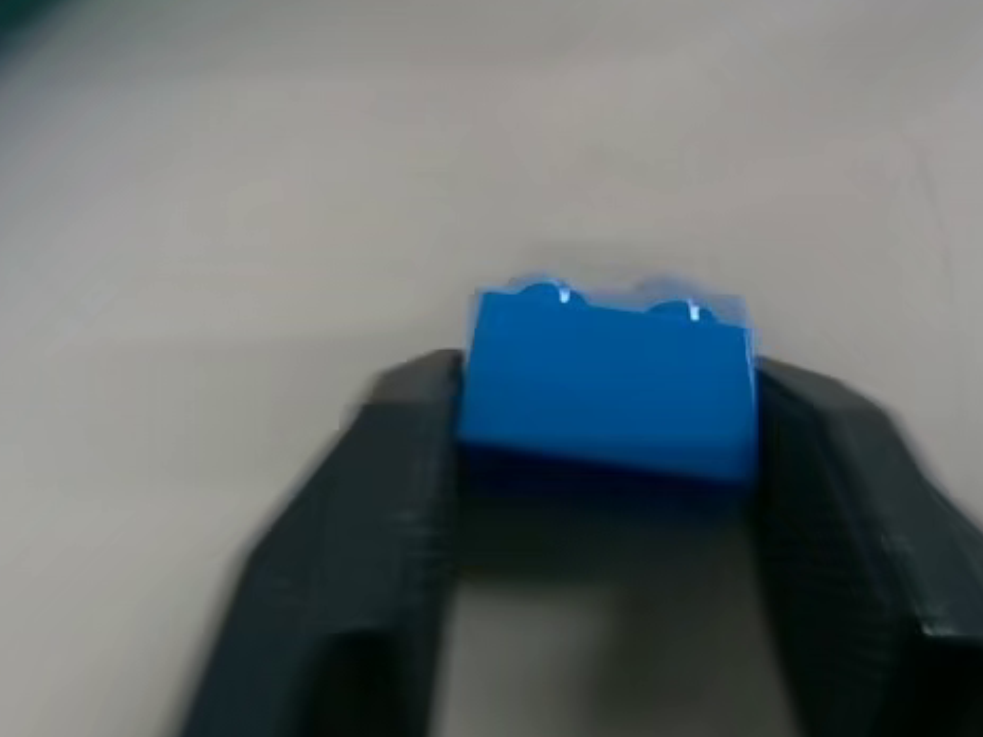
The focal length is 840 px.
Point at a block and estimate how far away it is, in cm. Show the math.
Pixel: (615, 382)
Opposite edges: (469, 358), (754, 398)
Apparent size = √((754 - 469)² + (398 - 358)²) = 288 px
True size ≈ 3.1 cm
Distance from the camera = focal length · true size / apparent size = 840 · 3.1 / 288 = 9.0 cm
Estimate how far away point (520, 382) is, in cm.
9.0
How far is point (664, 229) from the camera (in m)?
0.110
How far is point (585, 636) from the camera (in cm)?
8.3
